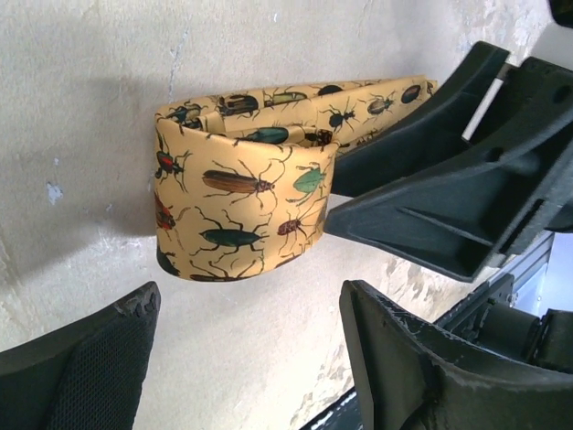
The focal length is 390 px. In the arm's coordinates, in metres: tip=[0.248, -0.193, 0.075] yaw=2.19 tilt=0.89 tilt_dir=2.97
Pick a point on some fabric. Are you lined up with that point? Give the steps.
Fabric: pixel (249, 145)
Going straight down, the gripper lands at: (226, 273)
Offset right in the image ≈ 0.004 m
Offset up in the image ≈ 0.052 m
Image right, in the arm's axes = (cos(yaw), sin(yaw)) = (cos(2.19), sin(2.19)) = (-0.580, 0.814)
Image up, in the arm's axes = (-sin(yaw), cos(yaw)) = (-0.814, -0.580)
Move = offset right * image right + offset up * image up = 0.004 * (-0.580, 0.814) + 0.052 * (-0.814, -0.580) = (-0.045, -0.027) m
Target = tip + move = (0.248, -0.193) + (-0.045, -0.027) = (0.203, -0.220) m
Distance to move = sqrt((-0.045)^2 + (-0.027)^2) = 0.052 m
Lined up (within 0.02 m)? 0.052 >= 0.02, so no
